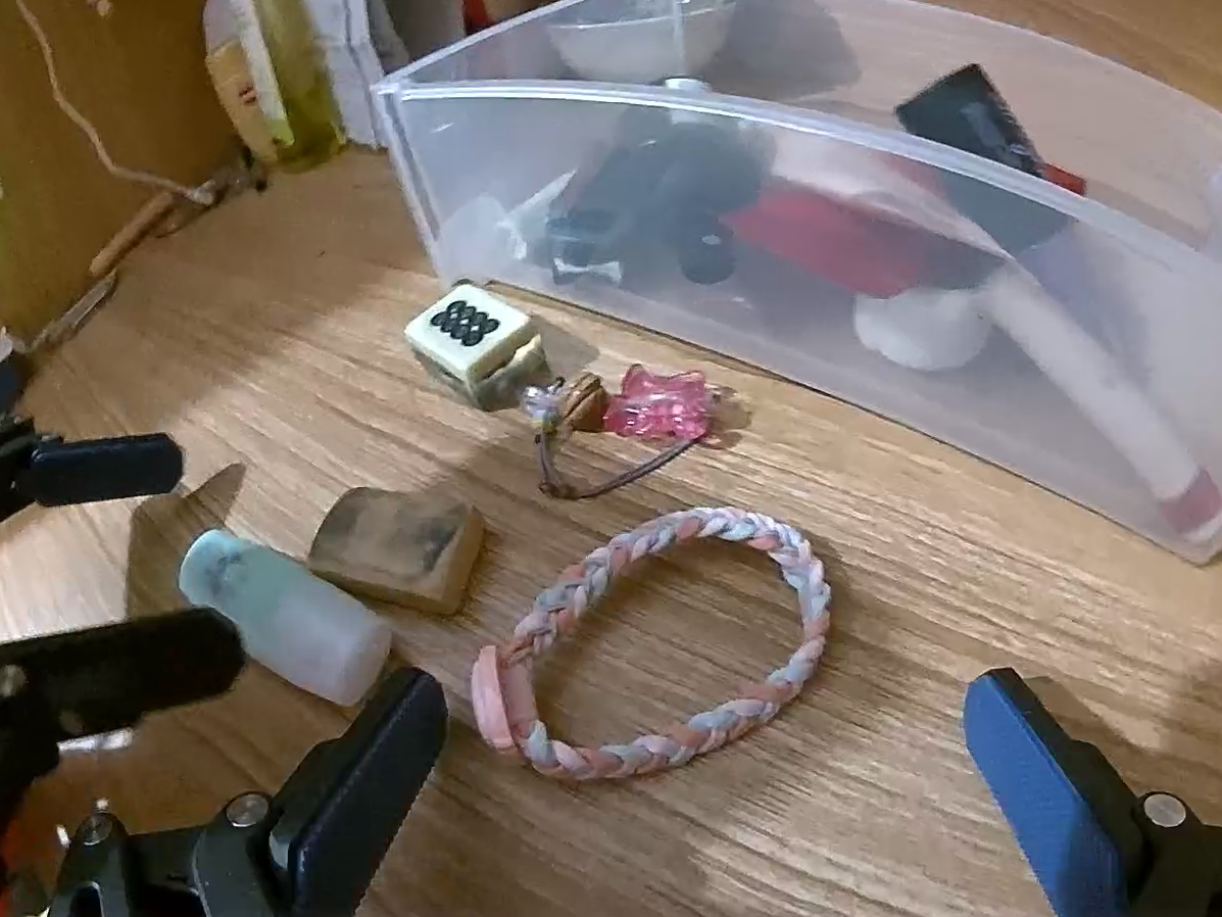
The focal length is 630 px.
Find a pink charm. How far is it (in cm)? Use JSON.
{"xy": [652, 406], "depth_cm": 15.5}
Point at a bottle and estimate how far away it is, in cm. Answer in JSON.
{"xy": [295, 623], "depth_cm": 11.4}
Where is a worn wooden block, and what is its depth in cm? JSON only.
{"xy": [408, 548], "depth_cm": 12.8}
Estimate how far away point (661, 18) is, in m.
0.217
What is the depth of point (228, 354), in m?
0.195
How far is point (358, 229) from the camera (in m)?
0.236
